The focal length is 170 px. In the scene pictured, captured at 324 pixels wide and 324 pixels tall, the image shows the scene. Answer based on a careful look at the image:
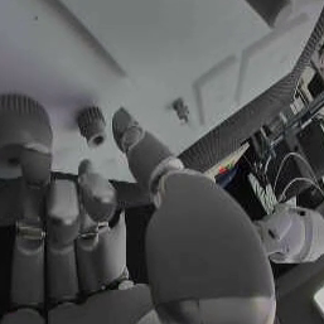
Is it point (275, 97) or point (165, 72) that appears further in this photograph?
point (275, 97)

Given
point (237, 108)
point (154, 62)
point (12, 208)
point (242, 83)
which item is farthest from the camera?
point (237, 108)

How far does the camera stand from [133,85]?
127mm

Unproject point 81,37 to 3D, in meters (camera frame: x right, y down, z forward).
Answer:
(-0.040, -0.055, 0.075)

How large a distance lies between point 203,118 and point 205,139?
126 mm

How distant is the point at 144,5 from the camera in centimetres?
7.7

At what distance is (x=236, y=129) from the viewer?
0.44m

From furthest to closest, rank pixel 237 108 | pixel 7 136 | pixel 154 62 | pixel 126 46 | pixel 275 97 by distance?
pixel 275 97 > pixel 237 108 > pixel 154 62 > pixel 126 46 > pixel 7 136

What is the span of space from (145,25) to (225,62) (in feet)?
0.35

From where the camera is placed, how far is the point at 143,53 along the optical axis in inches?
4.10

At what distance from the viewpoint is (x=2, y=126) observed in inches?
2.49

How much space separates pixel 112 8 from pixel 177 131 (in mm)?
184

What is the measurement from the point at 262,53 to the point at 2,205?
1.111ft

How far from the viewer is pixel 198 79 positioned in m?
0.17

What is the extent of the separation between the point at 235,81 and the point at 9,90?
8.87 inches

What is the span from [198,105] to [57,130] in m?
0.16

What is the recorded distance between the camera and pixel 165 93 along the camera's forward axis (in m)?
0.16

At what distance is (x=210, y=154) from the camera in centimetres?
51.2

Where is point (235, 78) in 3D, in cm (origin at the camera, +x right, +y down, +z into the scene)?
(9.1, -8.3, 19.5)

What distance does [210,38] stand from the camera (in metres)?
0.12

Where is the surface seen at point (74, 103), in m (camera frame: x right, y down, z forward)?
(-0.060, -0.034, 0.107)

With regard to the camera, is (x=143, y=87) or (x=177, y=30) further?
(x=143, y=87)

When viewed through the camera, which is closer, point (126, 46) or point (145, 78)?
point (126, 46)
